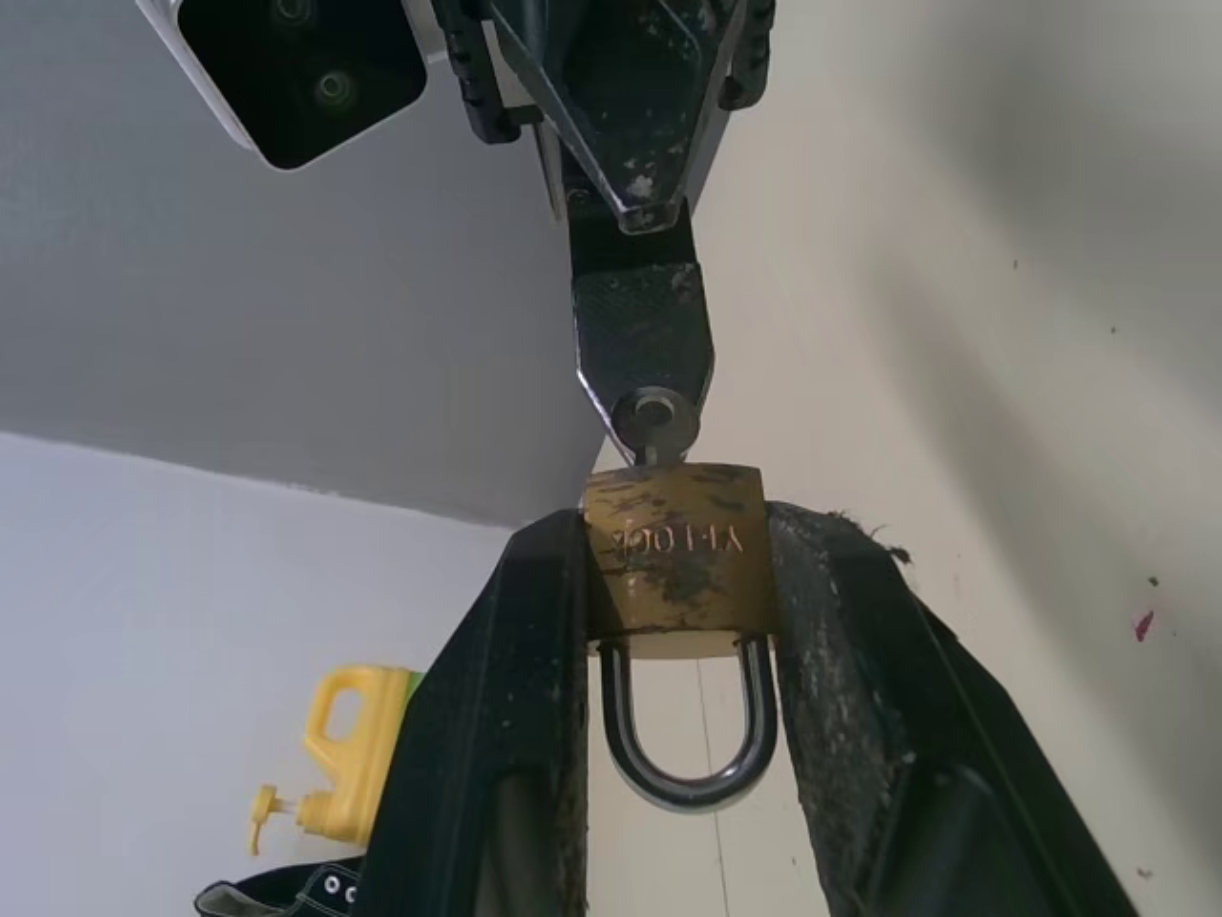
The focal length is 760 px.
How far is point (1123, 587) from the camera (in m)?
0.160
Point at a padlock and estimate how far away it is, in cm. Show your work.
Pixel: (684, 587)
Opposite edges: (680, 465), (685, 810)
Apparent span = √((685 - 680)² + (810 - 465)²) = 345 px
True span ≈ 4.1 cm
Distance from the camera = focal length × true span / apparent span = 760 × 4.1 / 345 = 9.0 cm
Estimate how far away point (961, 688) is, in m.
0.063
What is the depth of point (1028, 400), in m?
0.199
